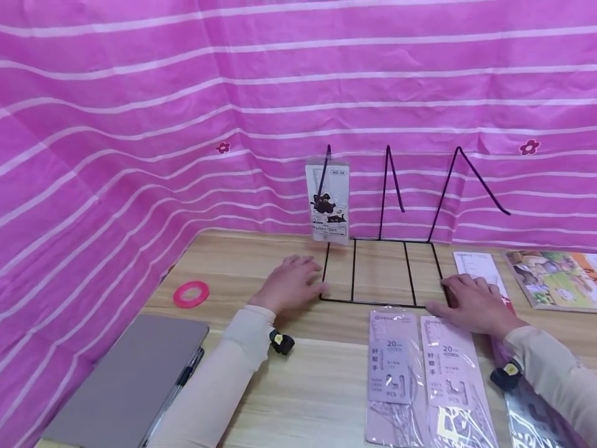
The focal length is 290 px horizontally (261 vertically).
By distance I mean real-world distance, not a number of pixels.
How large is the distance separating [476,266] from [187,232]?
68.0 cm

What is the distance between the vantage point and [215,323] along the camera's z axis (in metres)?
0.56

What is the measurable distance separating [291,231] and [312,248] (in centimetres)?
7.4

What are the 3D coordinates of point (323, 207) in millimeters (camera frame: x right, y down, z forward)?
(50, -36, 577)

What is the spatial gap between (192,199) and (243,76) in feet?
1.00

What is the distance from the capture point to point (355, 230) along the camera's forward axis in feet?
2.35

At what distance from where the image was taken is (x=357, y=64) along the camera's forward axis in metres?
0.47

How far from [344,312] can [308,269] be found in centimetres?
11.4

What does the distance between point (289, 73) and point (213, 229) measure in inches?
18.28

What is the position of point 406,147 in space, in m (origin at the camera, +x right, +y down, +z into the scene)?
(0.206, -0.163, 0.540)

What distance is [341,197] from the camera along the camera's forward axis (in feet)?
1.83

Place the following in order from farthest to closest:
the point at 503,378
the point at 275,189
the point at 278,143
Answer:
the point at 275,189, the point at 278,143, the point at 503,378

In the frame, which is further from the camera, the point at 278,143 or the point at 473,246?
the point at 473,246

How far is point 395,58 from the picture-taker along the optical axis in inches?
17.79

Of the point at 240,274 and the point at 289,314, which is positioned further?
the point at 240,274

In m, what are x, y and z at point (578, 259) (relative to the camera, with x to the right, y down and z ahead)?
(0.615, 0.086, 0.589)

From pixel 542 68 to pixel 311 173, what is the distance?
15.88 inches

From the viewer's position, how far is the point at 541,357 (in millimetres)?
355

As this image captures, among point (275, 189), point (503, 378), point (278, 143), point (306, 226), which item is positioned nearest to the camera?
point (503, 378)

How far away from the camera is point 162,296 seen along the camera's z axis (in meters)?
0.61

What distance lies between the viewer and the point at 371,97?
499mm

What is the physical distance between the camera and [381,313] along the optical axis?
21.14 inches

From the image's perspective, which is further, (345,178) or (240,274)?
(240,274)
